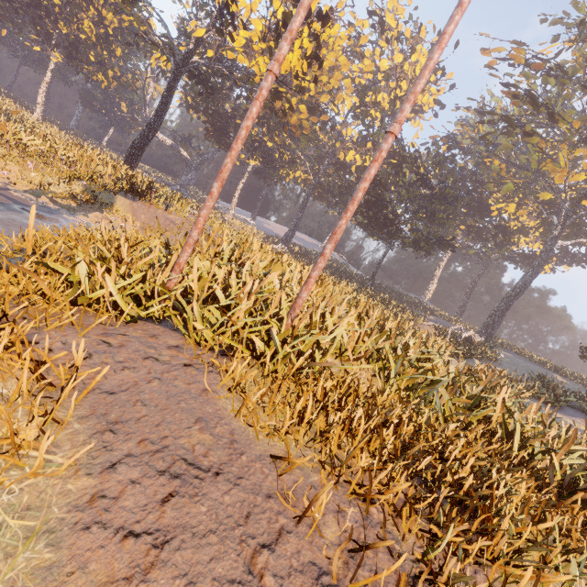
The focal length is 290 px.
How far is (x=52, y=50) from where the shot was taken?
37.8m

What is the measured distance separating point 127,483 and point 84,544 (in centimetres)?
40

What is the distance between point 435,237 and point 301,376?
33.1 meters

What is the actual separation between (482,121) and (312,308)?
3814cm

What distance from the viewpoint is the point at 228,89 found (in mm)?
33375

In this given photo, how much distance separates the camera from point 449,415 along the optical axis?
4.88 metres

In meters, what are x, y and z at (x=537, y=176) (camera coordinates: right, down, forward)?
(24.58, -11.80, 29.62)

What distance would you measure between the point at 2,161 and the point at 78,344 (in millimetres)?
15147

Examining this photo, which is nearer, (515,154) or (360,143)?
(515,154)

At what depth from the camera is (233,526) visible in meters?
2.02

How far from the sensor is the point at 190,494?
210 centimetres

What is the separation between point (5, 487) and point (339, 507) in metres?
2.42

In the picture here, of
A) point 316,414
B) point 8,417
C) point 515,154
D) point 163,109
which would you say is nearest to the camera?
point 8,417

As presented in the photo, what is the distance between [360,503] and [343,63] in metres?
32.5

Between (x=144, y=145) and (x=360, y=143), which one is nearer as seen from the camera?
(x=144, y=145)

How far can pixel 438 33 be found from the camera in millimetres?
39344

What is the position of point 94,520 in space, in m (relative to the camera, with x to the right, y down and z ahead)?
(-1.22, 1.39, 1.79)

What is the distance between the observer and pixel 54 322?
3.90 m

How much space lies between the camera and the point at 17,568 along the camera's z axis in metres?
1.53

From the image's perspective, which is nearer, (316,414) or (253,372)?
(253,372)

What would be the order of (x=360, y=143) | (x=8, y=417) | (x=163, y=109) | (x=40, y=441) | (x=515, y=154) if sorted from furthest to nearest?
(x=360, y=143), (x=515, y=154), (x=163, y=109), (x=40, y=441), (x=8, y=417)

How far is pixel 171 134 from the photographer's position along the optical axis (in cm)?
6309

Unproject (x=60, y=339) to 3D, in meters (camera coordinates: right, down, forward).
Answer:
(-2.79, 0.55, 3.50)
